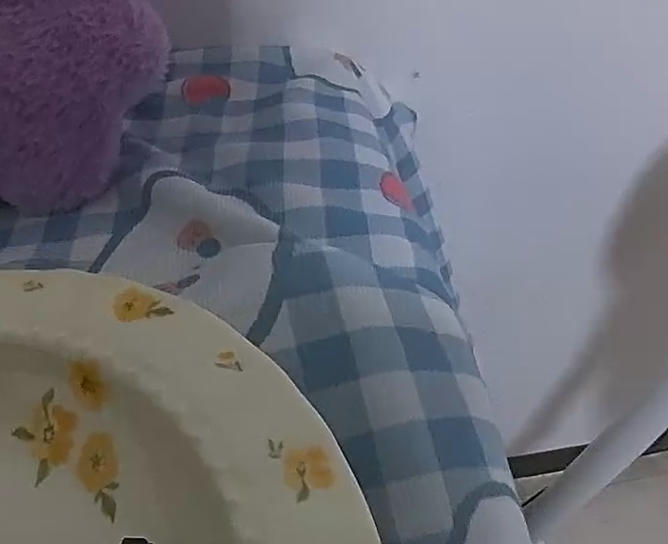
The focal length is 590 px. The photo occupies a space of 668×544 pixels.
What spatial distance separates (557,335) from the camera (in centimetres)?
59.9

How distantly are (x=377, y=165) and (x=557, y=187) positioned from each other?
10.14 inches

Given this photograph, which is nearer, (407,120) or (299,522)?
(299,522)

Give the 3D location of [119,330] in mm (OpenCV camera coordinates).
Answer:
(-52, 13, 137)

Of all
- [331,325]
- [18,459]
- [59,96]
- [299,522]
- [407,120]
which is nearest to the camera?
[299,522]

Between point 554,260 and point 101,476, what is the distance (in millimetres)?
466

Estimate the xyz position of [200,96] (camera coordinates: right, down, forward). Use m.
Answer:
(-0.062, -0.088, 0.274)

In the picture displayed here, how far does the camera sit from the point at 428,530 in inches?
5.10

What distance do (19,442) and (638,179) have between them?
0.48m

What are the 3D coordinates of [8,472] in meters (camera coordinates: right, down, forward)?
(-0.084, 0.048, 0.128)

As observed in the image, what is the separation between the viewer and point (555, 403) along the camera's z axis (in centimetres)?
71.8

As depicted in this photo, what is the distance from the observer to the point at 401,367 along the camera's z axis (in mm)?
158

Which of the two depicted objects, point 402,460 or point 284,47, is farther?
point 284,47

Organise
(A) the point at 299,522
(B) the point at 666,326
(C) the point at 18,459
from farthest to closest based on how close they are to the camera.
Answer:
(B) the point at 666,326
(C) the point at 18,459
(A) the point at 299,522

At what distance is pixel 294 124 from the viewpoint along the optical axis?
25.5cm

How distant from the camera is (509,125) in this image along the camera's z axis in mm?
396

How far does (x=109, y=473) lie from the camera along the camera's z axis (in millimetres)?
124

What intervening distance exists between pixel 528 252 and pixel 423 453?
0.39m

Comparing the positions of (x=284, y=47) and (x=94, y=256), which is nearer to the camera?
(x=94, y=256)

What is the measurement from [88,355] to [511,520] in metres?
0.11

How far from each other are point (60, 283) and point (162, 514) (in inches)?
2.87

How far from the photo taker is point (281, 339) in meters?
0.17

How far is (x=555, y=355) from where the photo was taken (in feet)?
2.06
